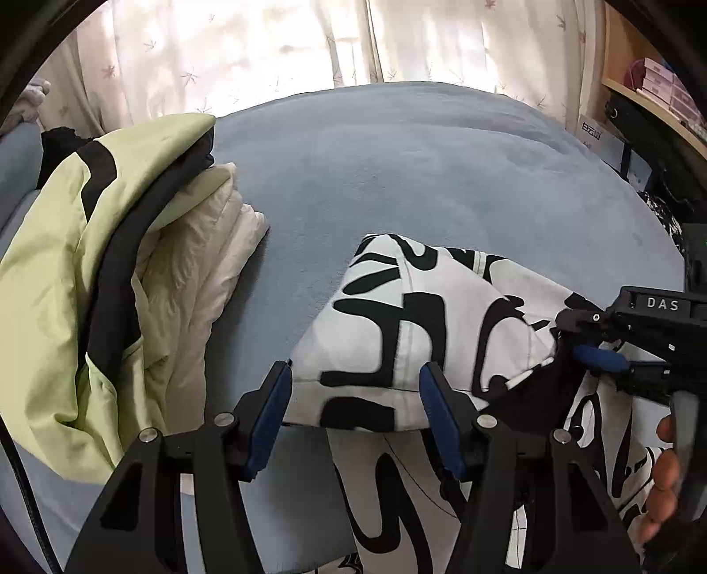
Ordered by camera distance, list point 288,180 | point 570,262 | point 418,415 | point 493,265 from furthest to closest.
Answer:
1. point 288,180
2. point 570,262
3. point 493,265
4. point 418,415

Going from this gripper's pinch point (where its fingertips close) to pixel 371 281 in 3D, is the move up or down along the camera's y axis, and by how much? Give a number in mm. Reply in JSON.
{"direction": "up", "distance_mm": 46}

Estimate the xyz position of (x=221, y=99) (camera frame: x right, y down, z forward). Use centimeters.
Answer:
(-40.8, -63.0, 60.7)

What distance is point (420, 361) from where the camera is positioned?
129 millimetres

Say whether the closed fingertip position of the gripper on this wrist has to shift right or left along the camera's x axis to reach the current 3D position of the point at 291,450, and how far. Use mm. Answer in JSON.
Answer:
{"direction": "left", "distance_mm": 40}

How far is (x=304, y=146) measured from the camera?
394 mm

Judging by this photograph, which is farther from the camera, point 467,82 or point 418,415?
point 467,82

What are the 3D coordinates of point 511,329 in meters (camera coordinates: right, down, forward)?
(0.097, 0.017, 0.146)

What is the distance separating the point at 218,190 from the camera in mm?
172

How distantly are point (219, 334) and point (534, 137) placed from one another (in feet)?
2.097

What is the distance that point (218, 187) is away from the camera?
171mm

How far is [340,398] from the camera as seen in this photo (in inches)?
4.82

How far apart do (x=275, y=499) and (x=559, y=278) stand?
30.8 cm

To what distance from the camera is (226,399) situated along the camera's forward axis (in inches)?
7.12

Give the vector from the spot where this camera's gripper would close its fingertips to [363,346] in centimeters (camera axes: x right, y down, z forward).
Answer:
(0.6, -1.3, 0.1)

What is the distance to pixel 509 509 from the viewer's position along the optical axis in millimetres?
39

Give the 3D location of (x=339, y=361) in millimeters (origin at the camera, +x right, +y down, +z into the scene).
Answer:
(-6, 29, 128)

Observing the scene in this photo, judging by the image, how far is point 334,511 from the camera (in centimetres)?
13.3

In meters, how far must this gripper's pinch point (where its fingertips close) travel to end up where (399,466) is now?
0.072

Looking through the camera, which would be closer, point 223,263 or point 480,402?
point 480,402

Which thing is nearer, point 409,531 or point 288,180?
point 409,531

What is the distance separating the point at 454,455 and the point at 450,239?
0.720 ft

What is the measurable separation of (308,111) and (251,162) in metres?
0.268

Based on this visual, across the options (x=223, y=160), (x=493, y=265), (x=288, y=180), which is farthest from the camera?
(x=223, y=160)

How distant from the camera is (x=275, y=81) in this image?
0.607m

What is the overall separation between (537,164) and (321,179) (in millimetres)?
359

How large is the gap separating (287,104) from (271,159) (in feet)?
1.224
